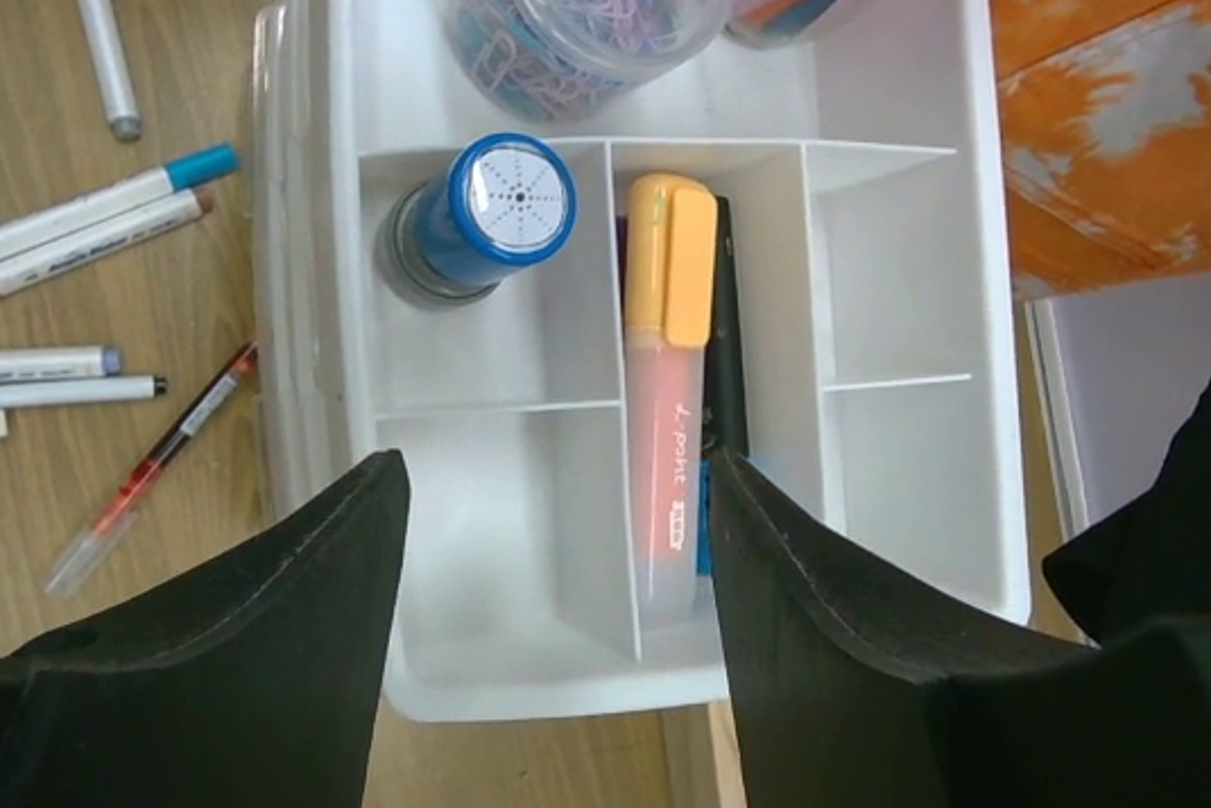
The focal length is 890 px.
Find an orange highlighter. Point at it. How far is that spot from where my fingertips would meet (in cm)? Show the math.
Where the fingertips would meet: pixel (553, 473), depth ~ 14.9 cm
Orange highlighter: pixel (671, 209), depth ~ 22.7 cm
Ahead = object depth - fingertip depth = 22.7 - 14.9 = 7.8 cm
Right of the fingertips ~ 2.7 cm
Down from the fingertips ~ -5.7 cm
Straight-line distance = sqrt(ahead**2 + right**2 + down**2) = sqrt(7.8**2 + 2.7**2 + (-5.7)**2) = 10.0 cm
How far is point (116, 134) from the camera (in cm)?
38.6
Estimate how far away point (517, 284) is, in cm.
24.7
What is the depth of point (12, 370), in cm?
36.1
